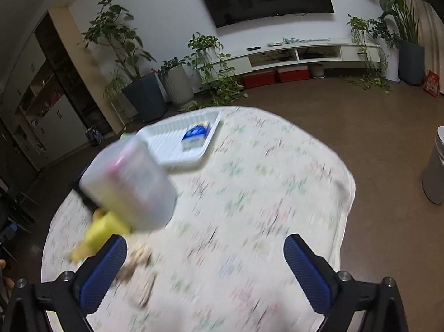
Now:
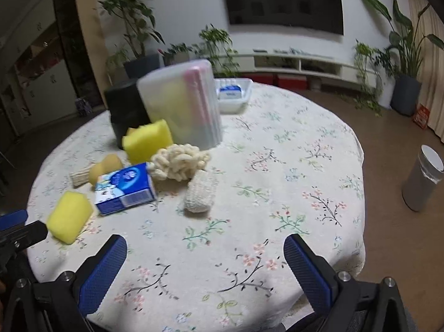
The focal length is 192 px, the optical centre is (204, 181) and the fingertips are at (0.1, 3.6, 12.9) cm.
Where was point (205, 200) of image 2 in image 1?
[138, 299]
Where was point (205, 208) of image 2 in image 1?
[139, 305]
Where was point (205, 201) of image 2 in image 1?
[138, 300]
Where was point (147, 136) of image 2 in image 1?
[97, 233]
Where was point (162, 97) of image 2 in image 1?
[101, 193]
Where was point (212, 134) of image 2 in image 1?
[156, 218]
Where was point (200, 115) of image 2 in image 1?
[135, 208]
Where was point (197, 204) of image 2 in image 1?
[131, 304]
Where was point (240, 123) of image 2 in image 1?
[196, 187]
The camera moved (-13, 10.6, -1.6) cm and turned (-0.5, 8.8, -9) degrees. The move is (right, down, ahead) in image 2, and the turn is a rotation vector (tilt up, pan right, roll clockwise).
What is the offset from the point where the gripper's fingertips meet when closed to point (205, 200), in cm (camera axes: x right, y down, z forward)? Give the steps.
In image 1: (138, 299)
Lens distortion: too large to triangulate
Estimated depth: about 18.7 cm
Right of the camera = (x - centre x) * depth / focal length = (205 - 204) * 18.7 / 192 = 0.1 cm
Down from the camera = (y - centre y) * depth / focal length = (200 - 181) * 18.7 / 192 = 1.9 cm
Offset = (right, down, depth) - fingertips = (0.1, 1.9, 18.7) - (0.1, 3.6, 12.9) = (0.0, -1.7, 5.8) cm
If I closed now, would that point be between the fingertips? no
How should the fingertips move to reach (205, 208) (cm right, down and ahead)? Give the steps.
In image 1: (139, 305)
Lens distortion: too large to triangulate
Estimated depth: about 18.7 cm
Right of the camera = (x - centre x) * depth / focal length = (205 - 204) * 18.7 / 192 = 0.1 cm
Down from the camera = (y - centre y) * depth / focal length = (208 - 181) * 18.7 / 192 = 2.6 cm
Offset = (right, down, depth) - fingertips = (0.1, 2.6, 18.7) - (0.1, 3.6, 12.9) = (0.0, -1.0, 5.8) cm
If I closed now, would that point be between the fingertips? no
